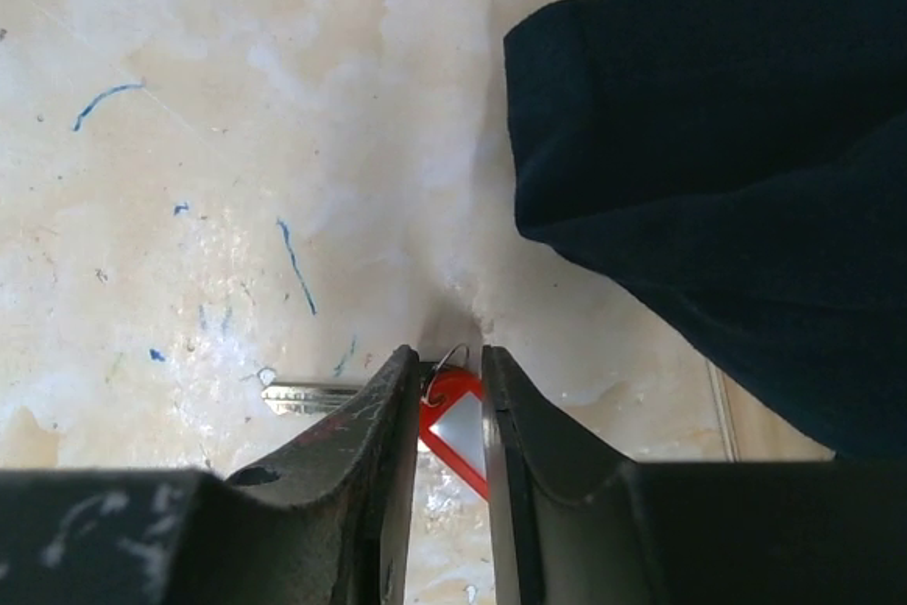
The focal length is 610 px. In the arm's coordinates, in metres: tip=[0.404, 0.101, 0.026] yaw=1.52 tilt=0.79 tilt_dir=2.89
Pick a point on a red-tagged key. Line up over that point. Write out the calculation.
Red-tagged key: pixel (454, 426)
Spot straight below the gripper: (446, 346)
Gap right in the picture ≈ 0.003 m
Gap up in the picture ≈ -0.022 m
Picture right, in the arm's axes = (cos(yaw), sin(yaw)) = (cos(1.52), sin(1.52)) = (0.051, 0.999)
Picture up, in the arm's axes = (-sin(yaw), cos(yaw)) = (-0.999, 0.051)
Move = gap right × picture right + gap up × picture up = 0.003 × (0.051, 0.999) + (-0.022) × (-0.999, 0.051) = (0.022, 0.002) m
Target = tip + move = (0.404, 0.101) + (0.022, 0.002) = (0.426, 0.103) m
Distance to move = √(0.022² + 0.002²) = 0.022 m
Lined up before the move (within 0.02 m)? 0.022 ≥ 0.02, so no
